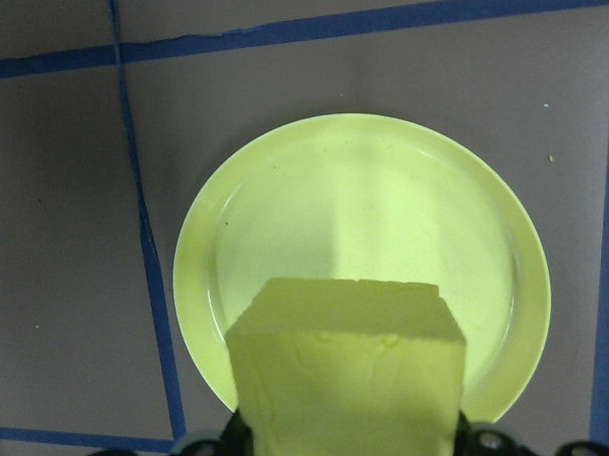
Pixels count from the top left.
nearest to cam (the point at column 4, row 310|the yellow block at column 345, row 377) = yellow block at column 345, row 377
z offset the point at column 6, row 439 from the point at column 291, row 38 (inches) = 4.2
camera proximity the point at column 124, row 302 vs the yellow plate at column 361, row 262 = yellow plate at column 361, row 262
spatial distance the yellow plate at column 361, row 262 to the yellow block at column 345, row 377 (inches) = 4.9
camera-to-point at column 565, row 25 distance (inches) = 7.8
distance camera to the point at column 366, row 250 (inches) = 9.3
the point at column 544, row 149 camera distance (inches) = 8.3
